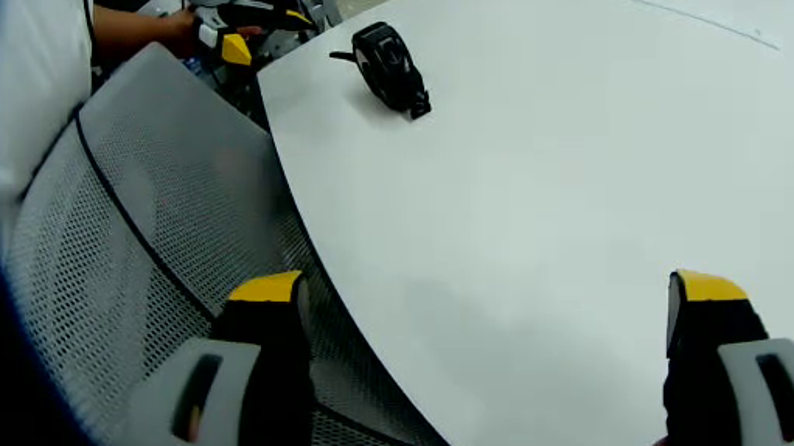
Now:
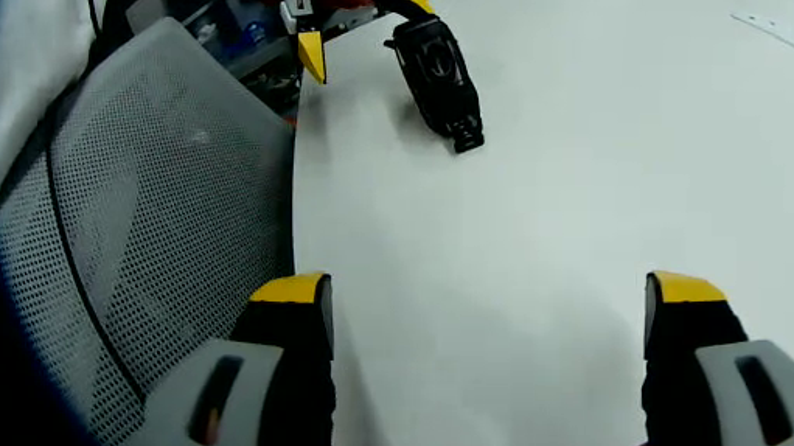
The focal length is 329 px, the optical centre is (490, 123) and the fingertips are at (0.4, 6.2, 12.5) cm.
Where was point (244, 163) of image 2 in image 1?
[239, 166]
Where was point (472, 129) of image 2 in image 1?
[422, 100]
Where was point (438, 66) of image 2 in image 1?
[393, 57]
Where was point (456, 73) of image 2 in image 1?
[404, 62]
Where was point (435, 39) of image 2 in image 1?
[387, 39]
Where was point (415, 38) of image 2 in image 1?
[372, 39]
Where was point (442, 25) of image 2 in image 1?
[389, 29]
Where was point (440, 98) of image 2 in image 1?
[394, 83]
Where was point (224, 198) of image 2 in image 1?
[230, 197]
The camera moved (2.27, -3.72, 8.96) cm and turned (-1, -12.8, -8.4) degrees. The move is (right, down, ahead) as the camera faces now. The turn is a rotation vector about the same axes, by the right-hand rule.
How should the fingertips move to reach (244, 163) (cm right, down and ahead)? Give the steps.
In image 1: (239, 166)
Lens distortion: noticeable, but triangulation still works here
Without the rotation = (239, 166) rotated by (1, 12.8, 8.4) degrees = (337, 128)
Shift in x = 337 - 244 = 93 px
Pixels from centre = 337 - 490 = -153 px
Depth = (focal length * move right - pixels from centre * move ahead) / shift = (329 * 2.27 - (-153) * 8.96) / 93 = (746.83 - (-1370.88)) / 93 = 2117.71 / 93 = 22.8 cm
Right of the camera ≈ -21.6 cm
Down from the camera ≈ 3.6 cm
From the fingertips = (right, down, depth) - fingertips = (-21.6, 3.6, 22.8) - (0.4, 6.2, 12.5) = (-22.0, -2.6, 10.3) cm
Between the fingers? no
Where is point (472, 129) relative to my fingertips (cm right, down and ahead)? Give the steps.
In image 1: (422, 100)
Lens distortion: small
Without the rotation = (422, 100) rotated by (1, 12.8, 8.4) degrees = (501, 91)
Shift in y = 91 - 129 = -38 px
Pixels from centre = 91 - 123 = -32 px
Depth = (focal length * move down - pixels from centre * move ahead) / shift = (329 * (-3.72) - (-32) * 8.96) / (-38) = (-1223.88 - (-286.72)) / (-38) = -937.16 / (-38) = 24.7 cm
Right of the camera = (x - centre x) * depth / focal length = (472 - 490) * 24.7 / 329 = -1.4 cm
Down from the camera = (y - centre y) * depth / focal length = (129 - 123) * 24.7 / 329 = 0.5 cm
From the fingertips = (right, down, depth) - fingertips = (-1.4, 0.5, 24.7) - (0.4, 6.2, 12.5) = (-1.8, -5.7, 12.2) cm
Between the fingers? no
